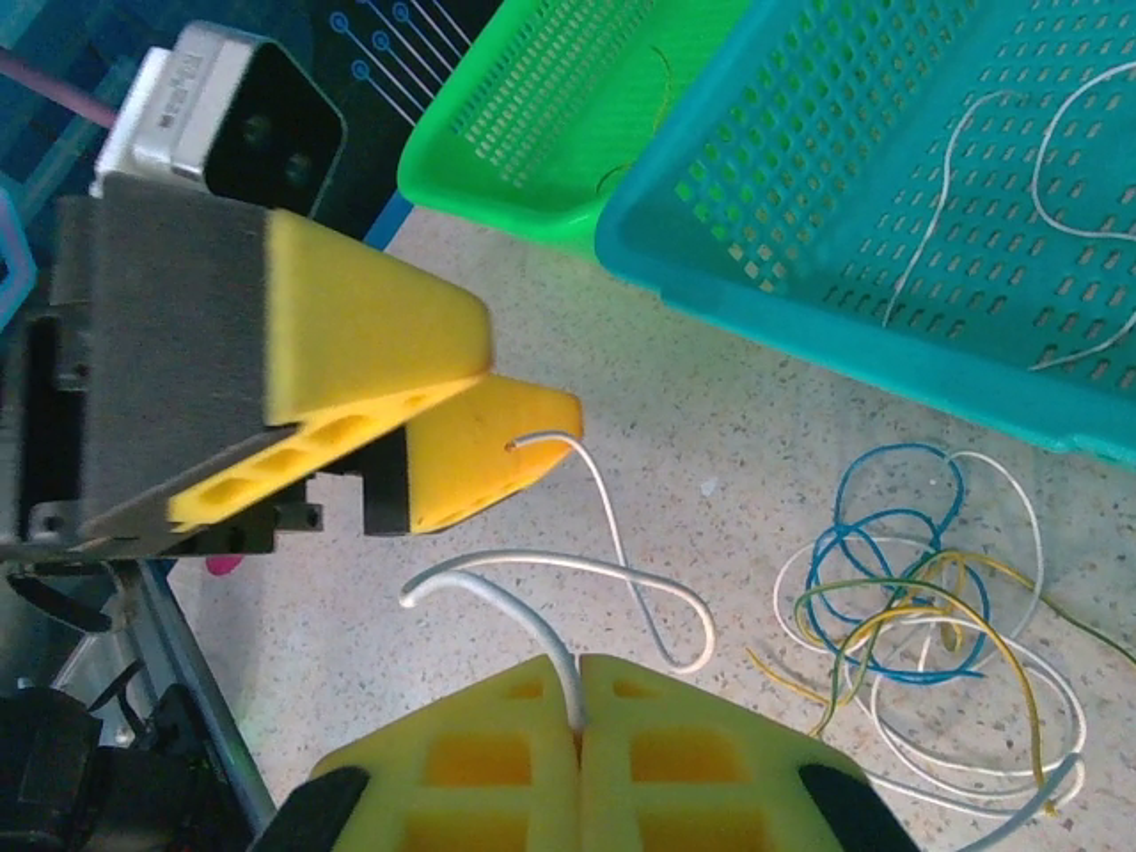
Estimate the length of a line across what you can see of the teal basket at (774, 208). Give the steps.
Real span ≈ 19.0 cm
Edge pixels: (599, 232), (1058, 232)
Apparent span = 1058 - 599 = 459 px
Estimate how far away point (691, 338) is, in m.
0.383
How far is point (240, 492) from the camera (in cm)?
11.8
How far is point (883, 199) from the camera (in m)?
0.341
